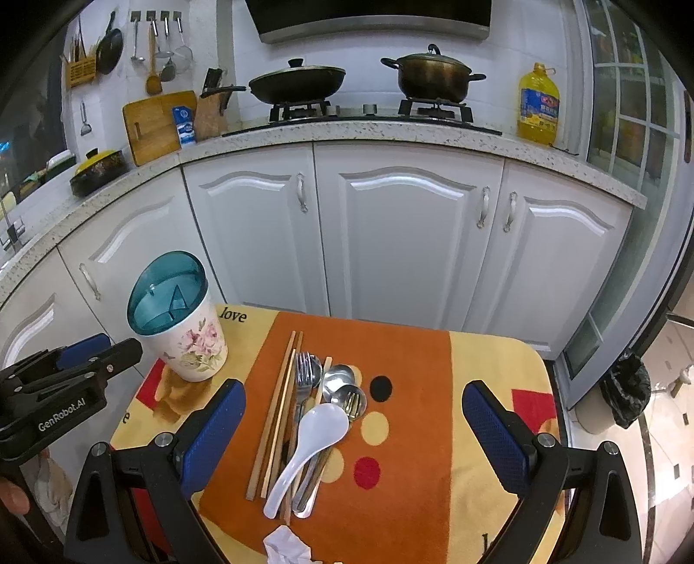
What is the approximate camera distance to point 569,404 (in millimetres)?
706

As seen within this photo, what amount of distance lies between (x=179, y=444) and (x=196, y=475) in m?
0.011

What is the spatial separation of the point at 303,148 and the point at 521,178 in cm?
51.8

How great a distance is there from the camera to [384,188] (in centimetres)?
58.2

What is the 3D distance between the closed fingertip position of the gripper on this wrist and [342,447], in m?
0.172

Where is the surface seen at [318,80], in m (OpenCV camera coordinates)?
(-0.092, -0.682, 0.580)

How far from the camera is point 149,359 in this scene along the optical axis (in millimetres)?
641

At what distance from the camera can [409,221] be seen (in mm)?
624

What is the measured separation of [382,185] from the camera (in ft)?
1.897

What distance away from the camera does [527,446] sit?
0.060m

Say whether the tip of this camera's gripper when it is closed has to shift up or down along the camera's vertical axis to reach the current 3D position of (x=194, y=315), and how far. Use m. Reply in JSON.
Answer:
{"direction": "up", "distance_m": 0.028}

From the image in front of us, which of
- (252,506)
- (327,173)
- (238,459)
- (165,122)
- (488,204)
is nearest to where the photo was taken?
(252,506)

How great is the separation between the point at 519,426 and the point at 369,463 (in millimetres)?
214

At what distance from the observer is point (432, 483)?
0.722 ft

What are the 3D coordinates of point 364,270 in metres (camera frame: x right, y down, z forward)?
(0.045, -0.106, 0.764)

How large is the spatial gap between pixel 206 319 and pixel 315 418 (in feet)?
0.563

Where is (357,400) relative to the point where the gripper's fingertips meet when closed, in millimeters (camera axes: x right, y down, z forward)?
(9, 67, 157)

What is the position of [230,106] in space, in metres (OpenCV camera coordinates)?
(-0.534, -0.907, 0.865)

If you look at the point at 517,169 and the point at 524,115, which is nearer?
the point at 517,169

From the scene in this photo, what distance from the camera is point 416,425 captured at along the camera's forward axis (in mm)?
272

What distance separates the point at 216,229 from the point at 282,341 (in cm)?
61.1

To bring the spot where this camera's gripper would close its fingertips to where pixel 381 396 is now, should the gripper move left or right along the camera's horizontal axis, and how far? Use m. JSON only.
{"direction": "right", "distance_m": 0.037}

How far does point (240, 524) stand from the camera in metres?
0.187

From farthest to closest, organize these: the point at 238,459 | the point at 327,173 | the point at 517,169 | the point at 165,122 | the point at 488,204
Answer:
the point at 165,122 > the point at 327,173 > the point at 488,204 > the point at 517,169 > the point at 238,459

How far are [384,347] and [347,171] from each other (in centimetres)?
43.6

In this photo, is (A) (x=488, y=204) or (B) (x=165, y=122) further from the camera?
(B) (x=165, y=122)

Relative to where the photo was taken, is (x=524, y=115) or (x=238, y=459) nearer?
(x=238, y=459)
